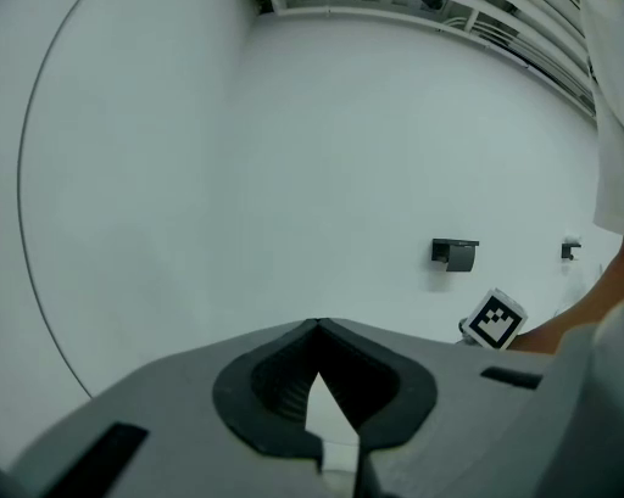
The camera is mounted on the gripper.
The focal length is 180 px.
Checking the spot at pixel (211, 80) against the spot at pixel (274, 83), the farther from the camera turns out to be the spot at pixel (274, 83).
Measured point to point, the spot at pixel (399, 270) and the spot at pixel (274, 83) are 1.147 m apart.
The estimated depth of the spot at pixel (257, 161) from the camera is 0.792 m.
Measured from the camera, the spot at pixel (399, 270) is 0.765 m away.
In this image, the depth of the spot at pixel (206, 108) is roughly 0.654 m.
